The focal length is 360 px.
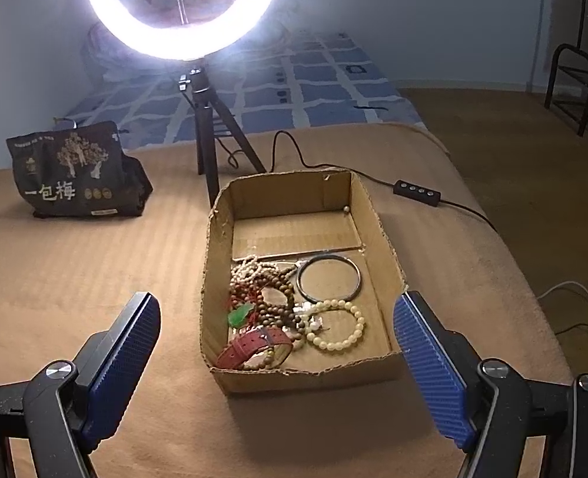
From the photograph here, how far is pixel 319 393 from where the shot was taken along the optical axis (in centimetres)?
30.6

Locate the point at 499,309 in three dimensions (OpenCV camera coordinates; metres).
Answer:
(0.227, 0.084, 0.352)

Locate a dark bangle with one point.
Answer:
(330, 276)

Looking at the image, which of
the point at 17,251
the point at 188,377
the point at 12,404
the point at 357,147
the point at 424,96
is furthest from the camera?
the point at 424,96

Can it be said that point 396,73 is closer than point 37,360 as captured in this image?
No

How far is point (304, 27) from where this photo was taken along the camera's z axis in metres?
1.475

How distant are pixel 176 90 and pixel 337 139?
575mm

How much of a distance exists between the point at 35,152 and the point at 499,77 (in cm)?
210.1

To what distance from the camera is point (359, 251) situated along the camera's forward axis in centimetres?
42.5

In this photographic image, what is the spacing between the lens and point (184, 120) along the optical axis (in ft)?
2.565

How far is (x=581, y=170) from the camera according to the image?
1.089m

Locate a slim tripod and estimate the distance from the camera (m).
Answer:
[208, 138], 0.464 m

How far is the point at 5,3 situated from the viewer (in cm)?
56.7

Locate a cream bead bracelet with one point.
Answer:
(336, 327)

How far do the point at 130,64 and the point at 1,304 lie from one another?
997 mm

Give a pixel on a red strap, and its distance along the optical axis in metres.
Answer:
(252,344), 0.277 metres

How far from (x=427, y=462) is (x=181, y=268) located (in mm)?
345

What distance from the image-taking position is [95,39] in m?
0.968

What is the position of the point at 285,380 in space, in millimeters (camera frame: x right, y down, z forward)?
(-5, 111, 270)

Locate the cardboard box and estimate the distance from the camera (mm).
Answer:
(394, 274), 332 mm

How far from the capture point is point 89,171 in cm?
47.0

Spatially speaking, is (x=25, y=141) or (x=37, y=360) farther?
(x=25, y=141)
